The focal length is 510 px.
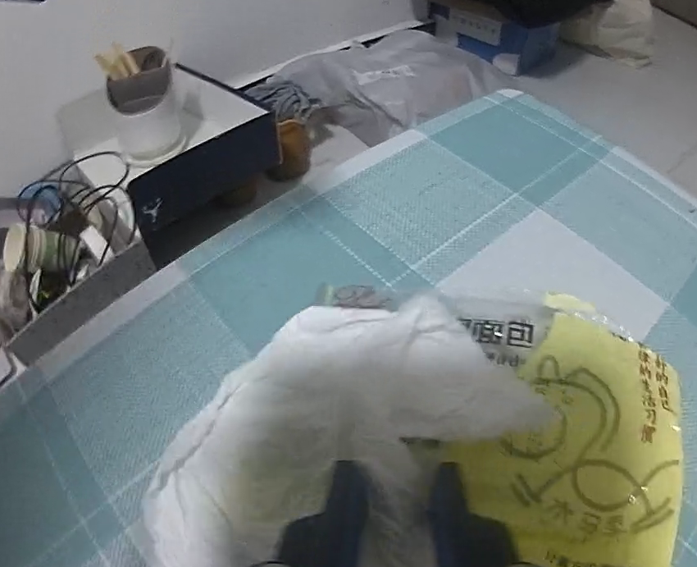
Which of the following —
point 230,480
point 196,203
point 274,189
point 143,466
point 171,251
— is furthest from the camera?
point 274,189

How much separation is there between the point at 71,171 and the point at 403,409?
0.885 meters

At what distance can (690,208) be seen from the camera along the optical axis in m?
0.216

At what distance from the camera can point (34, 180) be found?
804 mm

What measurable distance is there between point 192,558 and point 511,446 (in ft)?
0.308

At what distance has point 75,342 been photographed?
185mm

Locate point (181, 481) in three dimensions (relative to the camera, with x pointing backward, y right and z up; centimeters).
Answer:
(-13.7, -5.1, -5.7)

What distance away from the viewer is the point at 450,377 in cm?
12.3

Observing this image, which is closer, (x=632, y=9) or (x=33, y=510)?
(x=33, y=510)

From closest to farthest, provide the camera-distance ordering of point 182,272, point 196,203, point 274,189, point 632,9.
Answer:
point 182,272, point 196,203, point 274,189, point 632,9

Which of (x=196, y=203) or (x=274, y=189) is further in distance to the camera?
(x=274, y=189)

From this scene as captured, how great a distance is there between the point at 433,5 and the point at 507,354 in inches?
50.87

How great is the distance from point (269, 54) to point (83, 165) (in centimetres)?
45.1

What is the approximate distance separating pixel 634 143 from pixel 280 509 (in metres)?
1.146

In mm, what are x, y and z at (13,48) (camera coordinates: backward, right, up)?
(-642, -564, 408)

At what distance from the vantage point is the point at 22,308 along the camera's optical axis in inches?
23.99

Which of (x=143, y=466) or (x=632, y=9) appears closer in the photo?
(x=143, y=466)

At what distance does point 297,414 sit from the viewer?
0.415 ft

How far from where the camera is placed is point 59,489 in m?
0.146

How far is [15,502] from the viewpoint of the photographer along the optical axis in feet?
0.468

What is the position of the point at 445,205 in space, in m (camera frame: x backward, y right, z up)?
(-0.220, 0.042, 0.035)

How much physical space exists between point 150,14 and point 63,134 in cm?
26.4

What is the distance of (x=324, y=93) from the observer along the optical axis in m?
0.888
